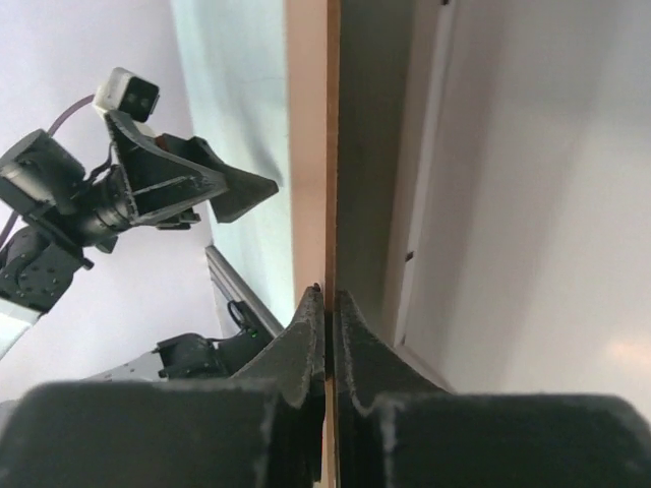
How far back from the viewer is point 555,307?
17.7cm

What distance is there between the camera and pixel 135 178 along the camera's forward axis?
375mm

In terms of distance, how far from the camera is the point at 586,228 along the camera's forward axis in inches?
6.16

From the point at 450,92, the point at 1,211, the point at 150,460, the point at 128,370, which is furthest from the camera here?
the point at 1,211

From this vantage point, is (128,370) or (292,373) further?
(128,370)

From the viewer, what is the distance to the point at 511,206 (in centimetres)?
18.3

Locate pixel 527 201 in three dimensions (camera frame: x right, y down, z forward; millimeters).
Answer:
(82, -17, 175)

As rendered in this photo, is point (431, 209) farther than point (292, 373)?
Yes

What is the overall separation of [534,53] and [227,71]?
1.375 feet

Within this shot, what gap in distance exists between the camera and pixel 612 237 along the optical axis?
0.489ft

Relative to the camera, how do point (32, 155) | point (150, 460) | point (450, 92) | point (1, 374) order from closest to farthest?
point (150, 460) → point (450, 92) → point (32, 155) → point (1, 374)

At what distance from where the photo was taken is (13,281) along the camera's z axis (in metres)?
0.43

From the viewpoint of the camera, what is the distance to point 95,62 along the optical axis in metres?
0.70

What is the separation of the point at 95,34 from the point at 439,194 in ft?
2.27

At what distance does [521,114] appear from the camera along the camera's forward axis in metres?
0.17

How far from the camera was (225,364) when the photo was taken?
61.1cm

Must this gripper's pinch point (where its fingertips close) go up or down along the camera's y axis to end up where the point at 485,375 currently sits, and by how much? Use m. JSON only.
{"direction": "down", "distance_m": 0.051}

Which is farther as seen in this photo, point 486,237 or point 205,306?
point 205,306

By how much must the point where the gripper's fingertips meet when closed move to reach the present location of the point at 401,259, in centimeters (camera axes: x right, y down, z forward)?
(4.4, -0.8, 11.2)

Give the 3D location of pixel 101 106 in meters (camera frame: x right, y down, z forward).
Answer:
(-0.212, -0.130, 0.416)

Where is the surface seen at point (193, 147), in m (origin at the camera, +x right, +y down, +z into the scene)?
(-0.143, -0.105, 0.480)

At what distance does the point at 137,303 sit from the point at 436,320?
0.77 metres

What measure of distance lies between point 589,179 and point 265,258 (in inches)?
17.86

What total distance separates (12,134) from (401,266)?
694mm

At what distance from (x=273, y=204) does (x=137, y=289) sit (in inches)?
19.92

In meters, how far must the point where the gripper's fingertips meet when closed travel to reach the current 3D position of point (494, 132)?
0.10

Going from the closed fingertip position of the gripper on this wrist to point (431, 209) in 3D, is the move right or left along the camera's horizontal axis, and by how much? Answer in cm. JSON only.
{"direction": "right", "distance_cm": 5.3}
